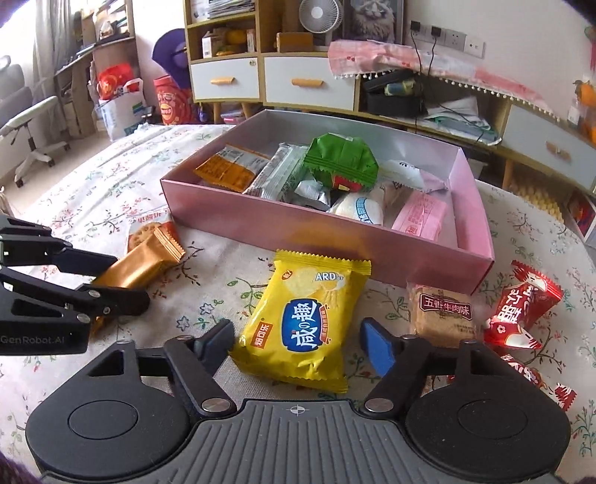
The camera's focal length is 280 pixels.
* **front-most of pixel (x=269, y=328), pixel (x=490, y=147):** pixel (x=269, y=328)
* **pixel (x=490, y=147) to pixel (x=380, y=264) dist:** 35.5 inches
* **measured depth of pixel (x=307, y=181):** 9.0 inches
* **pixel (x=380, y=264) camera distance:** 7.0 inches
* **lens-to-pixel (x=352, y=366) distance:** 5.7 inches
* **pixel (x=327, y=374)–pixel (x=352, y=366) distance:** 1.1 inches
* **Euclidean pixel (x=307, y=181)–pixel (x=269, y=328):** 5.4 inches
